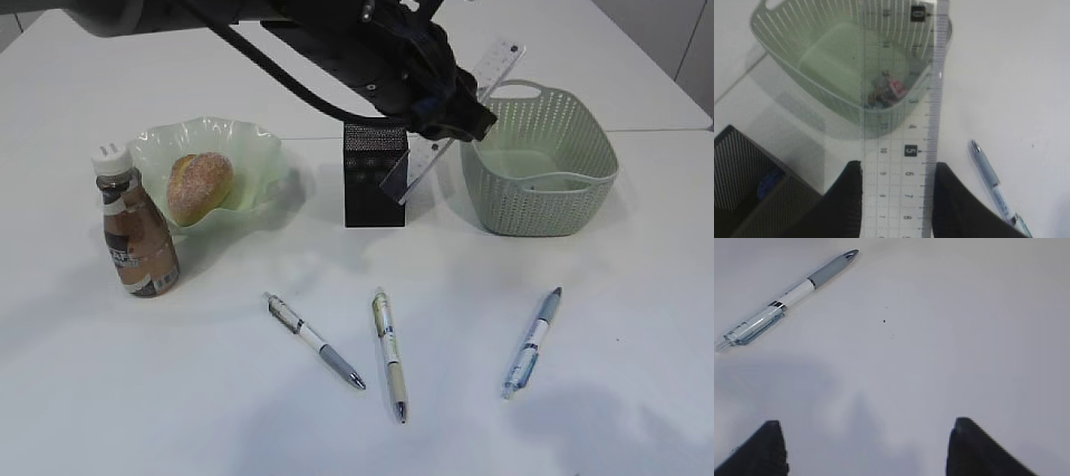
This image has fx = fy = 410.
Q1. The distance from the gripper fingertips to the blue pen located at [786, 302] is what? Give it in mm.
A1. approx. 232 millimetres

